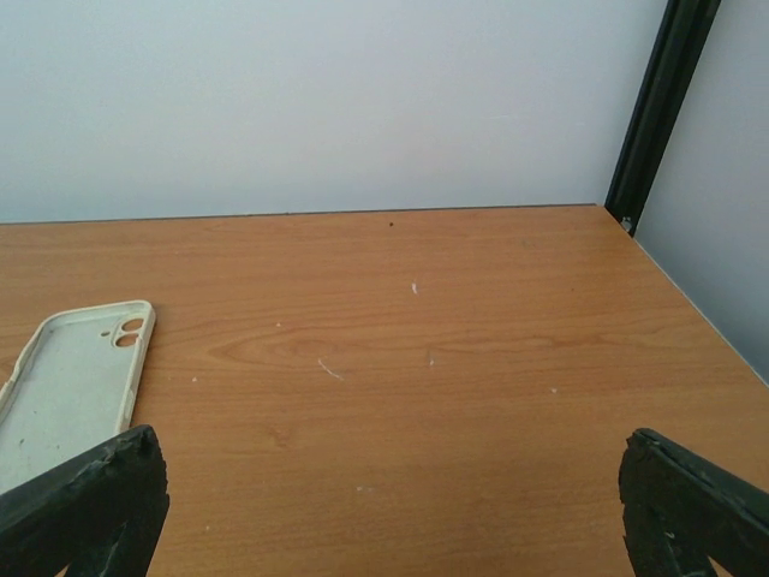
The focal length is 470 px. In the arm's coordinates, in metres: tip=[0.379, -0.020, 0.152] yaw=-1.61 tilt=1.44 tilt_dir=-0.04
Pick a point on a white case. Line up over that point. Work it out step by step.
White case: pixel (67, 397)
Spot straight below the gripper: below the image
Gap right in the image ≈ -0.191 m
Gap up in the image ≈ 0.130 m
Image right, in the arm's axes = (cos(yaw), sin(yaw)) = (cos(-1.61), sin(-1.61)) = (-0.039, -0.999)
Image up, in the arm's axes = (-sin(yaw), cos(yaw)) = (0.999, -0.039)
Move = gap right × image right + gap up × image up = -0.191 × (-0.039, -0.999) + 0.130 × (0.999, -0.039) = (0.137, 0.186) m
New position = tip + move = (0.379, -0.020) + (0.137, 0.186) = (0.516, 0.166) m
Distance to move = √(0.137² + 0.186²) = 0.231 m
Lined up already (within 0.02 m)? 0.231 ≥ 0.02, so no
